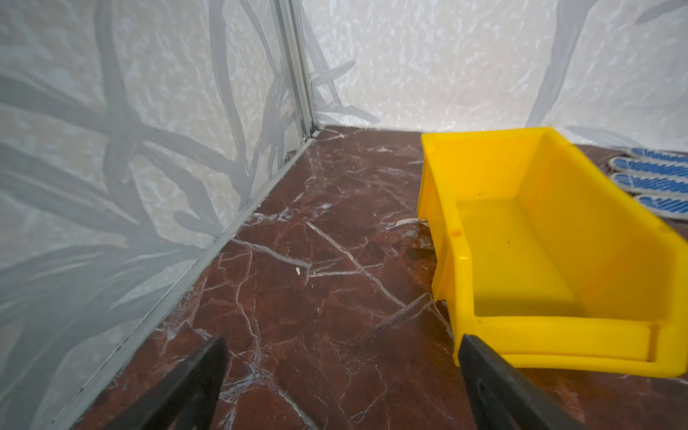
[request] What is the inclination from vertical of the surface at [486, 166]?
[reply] 1°
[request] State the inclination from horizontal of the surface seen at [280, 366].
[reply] 0°
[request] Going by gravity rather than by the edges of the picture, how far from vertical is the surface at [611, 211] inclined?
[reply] 1°
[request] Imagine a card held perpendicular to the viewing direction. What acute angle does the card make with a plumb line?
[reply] 44°
